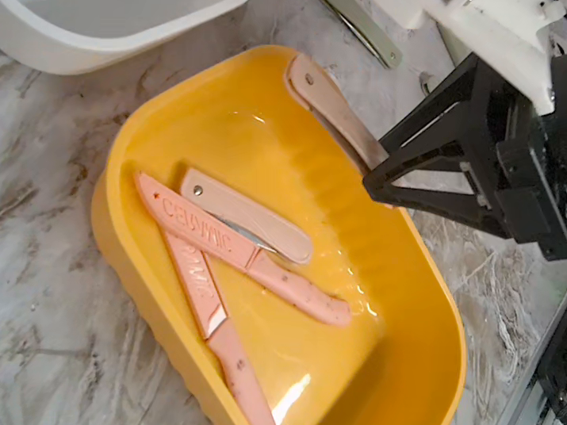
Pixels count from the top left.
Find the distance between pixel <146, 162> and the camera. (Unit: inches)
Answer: 12.4
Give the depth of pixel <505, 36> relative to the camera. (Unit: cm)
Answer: 19.4
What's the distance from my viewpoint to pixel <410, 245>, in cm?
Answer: 35.0
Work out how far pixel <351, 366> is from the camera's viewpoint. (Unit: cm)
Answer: 37.1
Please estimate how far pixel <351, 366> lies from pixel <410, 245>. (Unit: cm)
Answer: 8.7
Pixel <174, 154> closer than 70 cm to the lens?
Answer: yes
